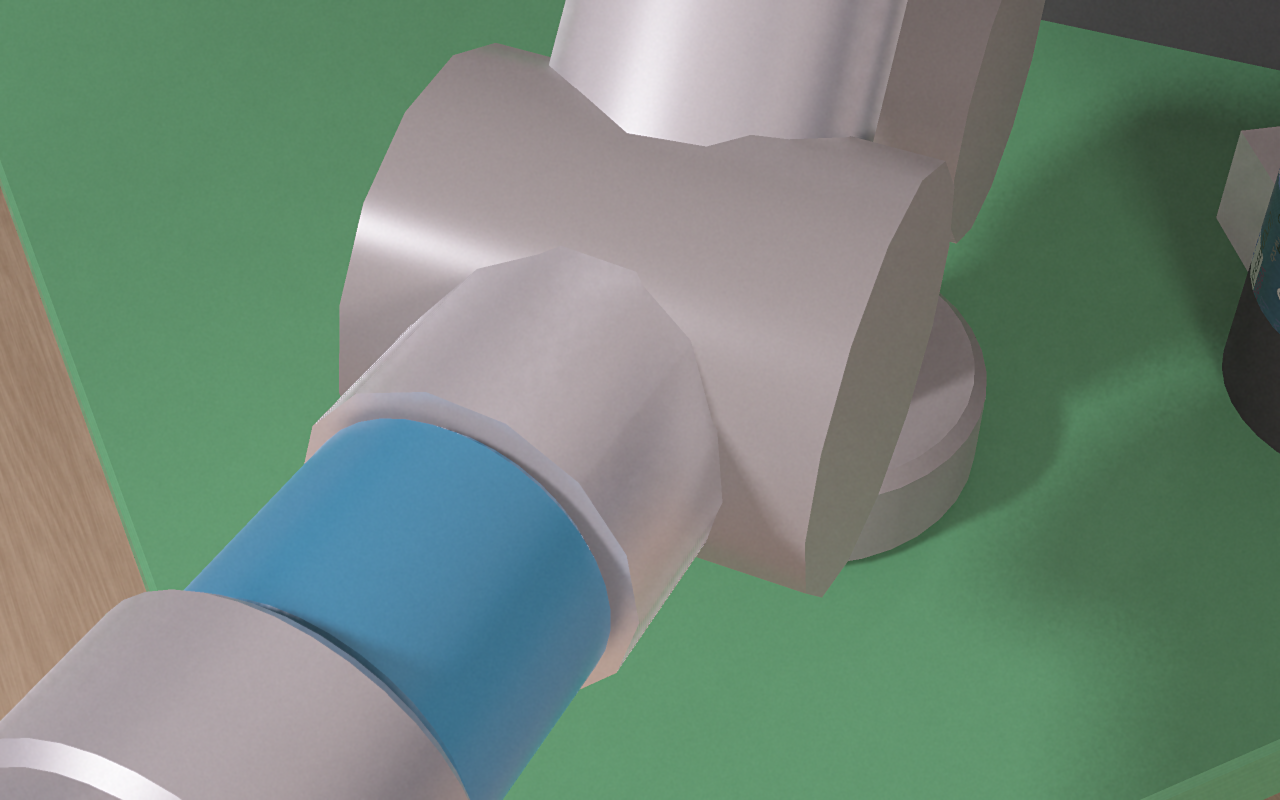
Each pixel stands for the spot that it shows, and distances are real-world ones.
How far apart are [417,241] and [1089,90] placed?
44.3cm

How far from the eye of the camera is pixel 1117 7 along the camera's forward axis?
730 millimetres

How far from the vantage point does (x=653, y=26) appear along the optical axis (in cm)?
33.7

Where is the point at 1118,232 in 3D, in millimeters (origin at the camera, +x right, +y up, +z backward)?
(163, 57, -660)

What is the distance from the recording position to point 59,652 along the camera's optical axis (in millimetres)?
1368

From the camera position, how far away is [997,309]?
24.94 inches

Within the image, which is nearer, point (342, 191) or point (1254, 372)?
point (1254, 372)

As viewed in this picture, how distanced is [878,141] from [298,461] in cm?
22.4

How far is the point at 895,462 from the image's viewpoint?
54.0cm

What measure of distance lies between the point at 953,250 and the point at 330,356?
21.1cm

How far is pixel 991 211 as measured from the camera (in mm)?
667

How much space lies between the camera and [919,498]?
0.548 meters

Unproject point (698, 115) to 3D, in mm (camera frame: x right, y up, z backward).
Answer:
(10, 49, -333)

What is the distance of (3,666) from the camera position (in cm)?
136.0

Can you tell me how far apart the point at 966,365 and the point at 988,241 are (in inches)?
4.05

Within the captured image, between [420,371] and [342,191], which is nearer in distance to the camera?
[420,371]

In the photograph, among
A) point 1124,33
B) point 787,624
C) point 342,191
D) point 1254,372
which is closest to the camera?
point 787,624

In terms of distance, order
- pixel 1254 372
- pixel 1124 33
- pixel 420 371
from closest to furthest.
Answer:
pixel 420 371 < pixel 1254 372 < pixel 1124 33

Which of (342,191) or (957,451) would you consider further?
(342,191)

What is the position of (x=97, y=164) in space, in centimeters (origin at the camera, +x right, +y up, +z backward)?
(-19.2, 8.3, -68.4)

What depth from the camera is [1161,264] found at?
2.128ft

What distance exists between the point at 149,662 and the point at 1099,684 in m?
0.341

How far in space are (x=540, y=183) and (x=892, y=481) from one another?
23.4 cm
